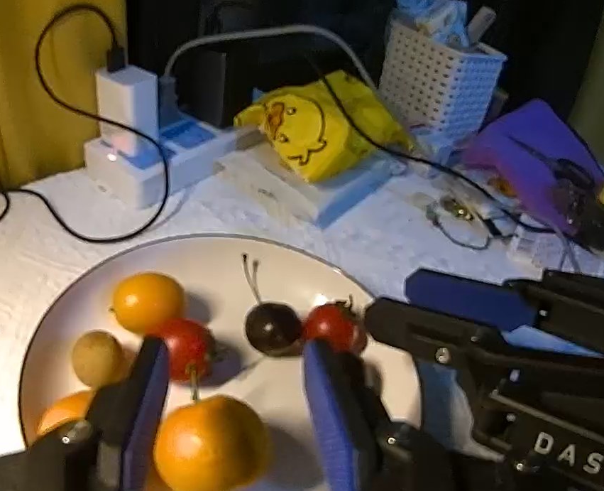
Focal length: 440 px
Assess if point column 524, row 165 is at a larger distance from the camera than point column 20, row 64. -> yes
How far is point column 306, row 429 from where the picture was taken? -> 189mm
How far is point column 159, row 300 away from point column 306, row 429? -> 92mm
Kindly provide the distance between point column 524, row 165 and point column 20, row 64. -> 432mm
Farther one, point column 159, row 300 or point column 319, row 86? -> point column 319, row 86
